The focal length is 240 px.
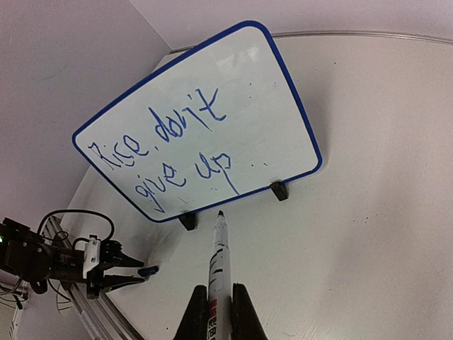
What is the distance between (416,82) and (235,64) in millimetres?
324

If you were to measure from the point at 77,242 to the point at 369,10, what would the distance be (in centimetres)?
87.9

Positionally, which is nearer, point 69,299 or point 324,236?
point 324,236

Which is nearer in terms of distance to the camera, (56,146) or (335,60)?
(335,60)

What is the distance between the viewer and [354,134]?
32.7 cm

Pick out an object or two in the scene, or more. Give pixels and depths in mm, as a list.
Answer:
- whiteboard [266,77]: 237 mm
- marker [217,248]: 118 mm

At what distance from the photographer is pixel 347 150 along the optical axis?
321 millimetres

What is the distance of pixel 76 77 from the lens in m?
0.64

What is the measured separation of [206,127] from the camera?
283 millimetres

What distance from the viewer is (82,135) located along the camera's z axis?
0.988 ft

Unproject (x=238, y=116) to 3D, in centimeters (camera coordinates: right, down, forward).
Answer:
(2.0, -6.1, 26.9)

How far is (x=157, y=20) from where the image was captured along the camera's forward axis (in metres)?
0.74

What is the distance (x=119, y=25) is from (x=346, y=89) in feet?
2.44

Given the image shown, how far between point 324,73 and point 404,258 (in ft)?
1.13

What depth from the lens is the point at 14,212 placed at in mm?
558

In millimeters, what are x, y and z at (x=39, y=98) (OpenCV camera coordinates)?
(-539, -214, 563)

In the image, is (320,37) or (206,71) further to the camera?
(320,37)

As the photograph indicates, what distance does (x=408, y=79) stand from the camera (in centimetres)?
31.1
